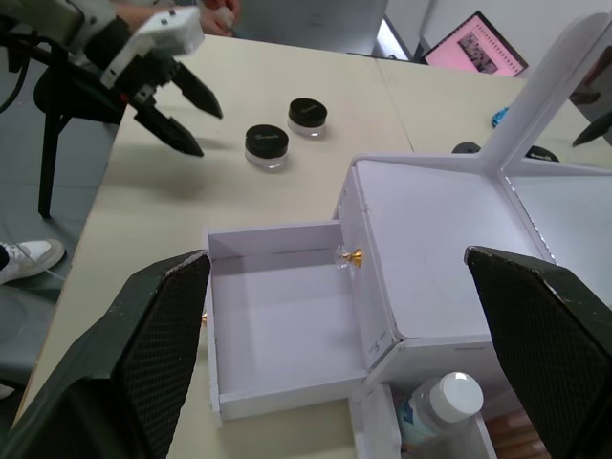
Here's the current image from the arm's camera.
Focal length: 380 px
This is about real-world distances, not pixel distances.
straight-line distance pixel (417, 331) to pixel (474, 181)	16.2cm.
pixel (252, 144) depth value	44.3cm.
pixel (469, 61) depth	114.1cm.
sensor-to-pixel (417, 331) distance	21.4cm.
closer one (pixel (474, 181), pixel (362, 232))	Pixel (362, 232).
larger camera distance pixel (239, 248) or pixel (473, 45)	Pixel (473, 45).
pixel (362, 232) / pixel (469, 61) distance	110.4cm.
